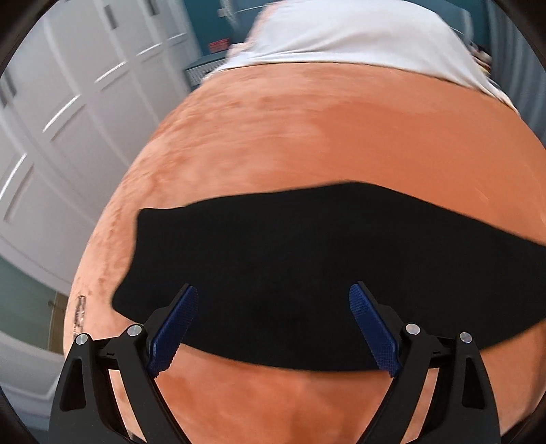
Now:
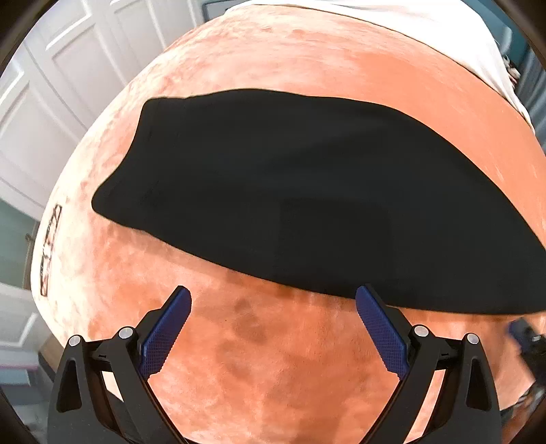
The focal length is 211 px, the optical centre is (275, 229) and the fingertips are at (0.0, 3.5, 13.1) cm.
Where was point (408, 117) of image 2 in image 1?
[371, 185]
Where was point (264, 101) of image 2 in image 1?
[236, 203]
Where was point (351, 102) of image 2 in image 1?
[313, 189]
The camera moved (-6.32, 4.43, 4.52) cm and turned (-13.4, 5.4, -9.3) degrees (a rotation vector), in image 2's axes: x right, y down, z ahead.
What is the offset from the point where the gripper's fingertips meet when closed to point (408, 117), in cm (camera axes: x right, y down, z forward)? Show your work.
Same point in image 1: (371, 185)
Lens distortion: too large to triangulate
Depth by eye ≈ 19.4 cm
Right of the camera ≈ 16.4 cm
Down from the camera ≈ -13.8 cm
Offset = (right, down, depth) - fingertips = (16.4, -13.8, 19.4) - (0.0, 3.5, 13.1) = (16.4, -17.3, 6.3) cm
If I closed now, would that point be between the fingertips? no
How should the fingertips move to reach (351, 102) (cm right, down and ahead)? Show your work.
Same point in image 1: (313, 189)
Lens distortion: too large to triangulate
Depth by eye ≈ 19.3 cm
Right of the camera ≈ 8.5 cm
Down from the camera ≈ -14.2 cm
Offset = (right, down, depth) - fingertips = (8.5, -14.2, 19.3) - (0.0, 3.5, 13.1) = (8.5, -17.7, 6.2) cm
If I closed now, would that point be between the fingertips? no
